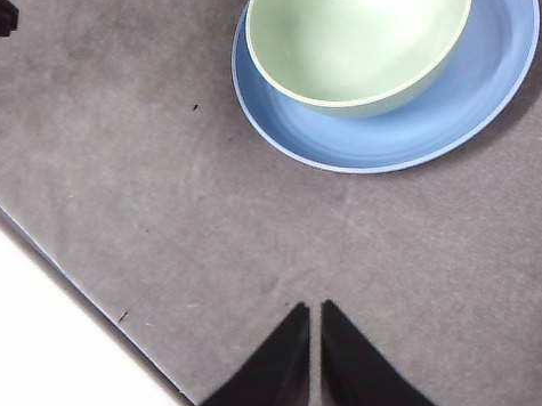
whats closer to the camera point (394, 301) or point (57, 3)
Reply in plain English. It's point (394, 301).
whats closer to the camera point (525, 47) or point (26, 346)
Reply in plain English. It's point (525, 47).
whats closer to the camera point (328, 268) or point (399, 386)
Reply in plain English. It's point (399, 386).
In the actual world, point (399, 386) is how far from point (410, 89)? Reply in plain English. I get 8.9 inches.
